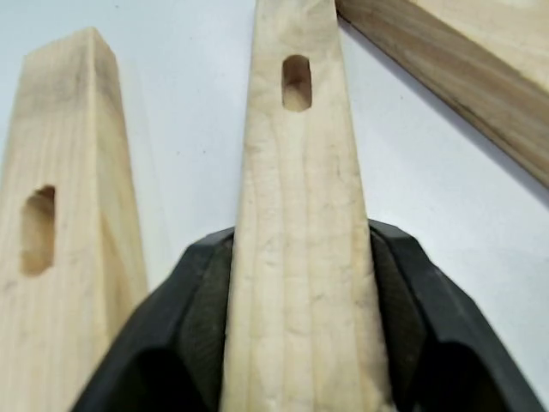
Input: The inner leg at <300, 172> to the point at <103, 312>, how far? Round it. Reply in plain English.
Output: The 3D distance between the inner leg at <300, 172> and the point at <103, 312> comes to 7 centimetres.
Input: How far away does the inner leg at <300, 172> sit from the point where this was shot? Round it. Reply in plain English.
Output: In camera coordinates, the inner leg at <300, 172> has a depth of 9 centimetres.
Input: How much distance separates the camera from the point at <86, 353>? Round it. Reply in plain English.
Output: The estimated depth of the point at <86, 353> from the camera is 7 centimetres.
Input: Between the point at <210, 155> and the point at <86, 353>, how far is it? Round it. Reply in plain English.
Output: The real-world distance between the point at <86, 353> and the point at <210, 155> is approximately 8 centimetres.
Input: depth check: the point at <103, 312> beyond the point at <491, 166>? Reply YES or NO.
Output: NO
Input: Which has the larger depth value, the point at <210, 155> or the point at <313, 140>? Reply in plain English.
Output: Between the point at <210, 155> and the point at <313, 140>, the greater distance from the camera belongs to the point at <210, 155>.
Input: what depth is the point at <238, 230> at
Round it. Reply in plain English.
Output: By my estimate, the point at <238, 230> is 8 centimetres from the camera.
